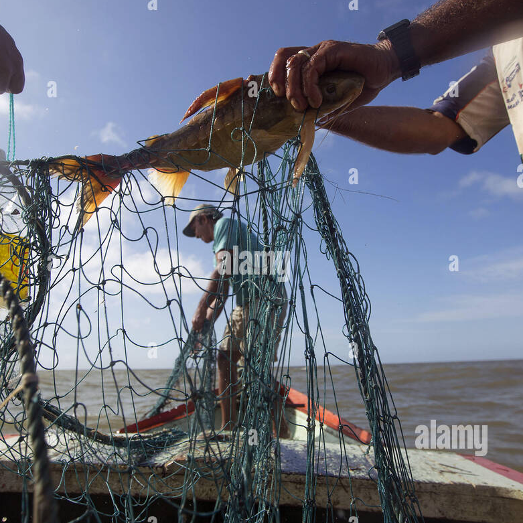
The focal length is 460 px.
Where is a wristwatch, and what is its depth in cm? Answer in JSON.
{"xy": [402, 47], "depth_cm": 49.8}
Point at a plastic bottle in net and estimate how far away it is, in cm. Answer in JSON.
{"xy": [6, 258], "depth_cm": 57.7}
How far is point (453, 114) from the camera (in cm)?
75.2
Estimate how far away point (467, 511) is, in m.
0.68
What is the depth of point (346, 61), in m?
0.50
